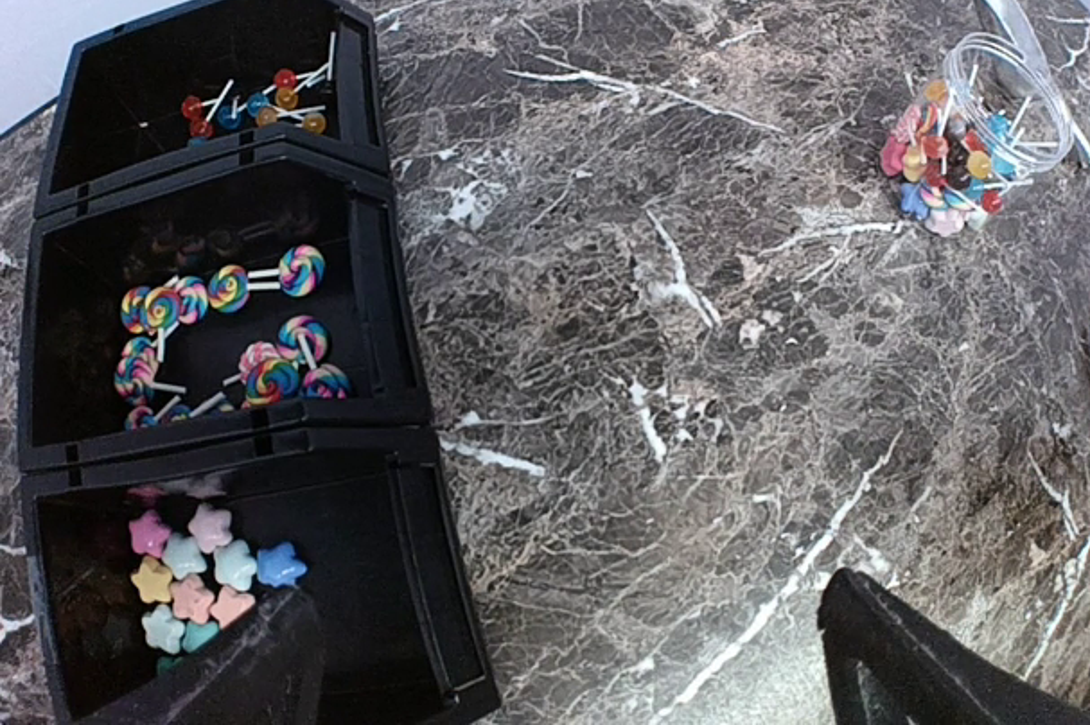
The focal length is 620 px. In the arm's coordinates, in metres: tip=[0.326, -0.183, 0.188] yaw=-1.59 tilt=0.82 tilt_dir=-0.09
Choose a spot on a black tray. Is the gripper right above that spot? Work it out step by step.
Black tray: at (356, 496)
Going straight down, the gripper lands at: (543, 573)
Error right in the picture ~ -0.085 m
Error up in the picture ~ 0.032 m
Picture right, in the arm's axes = (cos(yaw), sin(yaw)) = (cos(-1.59), sin(-1.59)) = (-0.019, -1.000)
Picture up, in the arm's axes = (-sin(yaw), cos(yaw)) = (1.000, -0.019)
Move = error right * picture right + error up * picture up = -0.085 * (-0.019, -1.000) + 0.032 * (1.000, -0.019) = (0.034, 0.084) m
Target = tip + move = (0.326, -0.183) + (0.034, 0.084) = (0.360, -0.099) m
Length of the move = sqrt(0.034**2 + 0.084**2) = 0.091 m
Lined up (within 0.02 m)? 0.091 >= 0.02, so no
